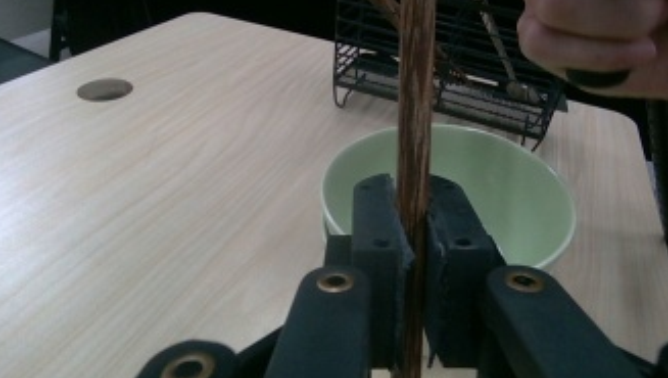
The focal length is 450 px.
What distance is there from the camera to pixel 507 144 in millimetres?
245

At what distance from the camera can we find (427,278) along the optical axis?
0.085 meters

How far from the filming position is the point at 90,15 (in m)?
1.385

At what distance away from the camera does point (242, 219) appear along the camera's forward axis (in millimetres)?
316

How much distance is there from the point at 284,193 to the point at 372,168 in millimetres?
104

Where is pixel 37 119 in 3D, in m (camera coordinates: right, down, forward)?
(-0.256, -0.060, 0.398)

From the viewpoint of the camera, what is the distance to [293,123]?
1.386ft

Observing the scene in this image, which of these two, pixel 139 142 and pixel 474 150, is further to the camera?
pixel 139 142

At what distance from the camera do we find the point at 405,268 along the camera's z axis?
0.079m

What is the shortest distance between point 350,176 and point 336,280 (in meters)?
0.175

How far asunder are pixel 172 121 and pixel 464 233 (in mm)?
379

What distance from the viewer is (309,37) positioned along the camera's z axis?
0.598m

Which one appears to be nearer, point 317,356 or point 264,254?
point 317,356

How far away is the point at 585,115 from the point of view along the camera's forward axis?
1.599 feet

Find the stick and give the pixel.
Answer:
(415,82)

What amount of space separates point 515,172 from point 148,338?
21.9 cm

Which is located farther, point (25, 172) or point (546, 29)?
point (25, 172)

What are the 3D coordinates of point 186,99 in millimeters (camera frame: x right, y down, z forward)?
(-144, -89, 445)
